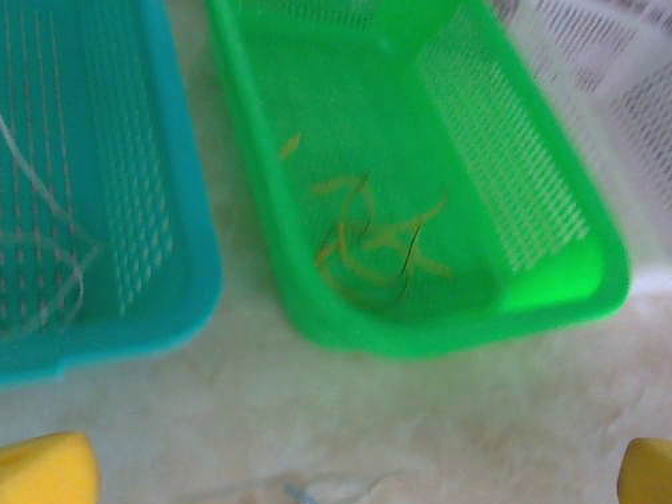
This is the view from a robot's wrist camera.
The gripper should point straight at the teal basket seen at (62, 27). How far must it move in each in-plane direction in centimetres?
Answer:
Left by 20 centimeters and up by 7 centimeters.
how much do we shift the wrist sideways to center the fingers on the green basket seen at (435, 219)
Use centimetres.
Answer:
Right by 6 centimeters.
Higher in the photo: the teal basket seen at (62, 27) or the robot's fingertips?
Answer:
The teal basket seen at (62, 27).
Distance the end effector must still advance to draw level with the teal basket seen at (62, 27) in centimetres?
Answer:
Approximately 32 centimeters.
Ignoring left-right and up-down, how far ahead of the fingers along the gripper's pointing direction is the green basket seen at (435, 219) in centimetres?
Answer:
Approximately 34 centimeters.
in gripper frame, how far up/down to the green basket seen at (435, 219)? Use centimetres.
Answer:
Down by 8 centimeters.
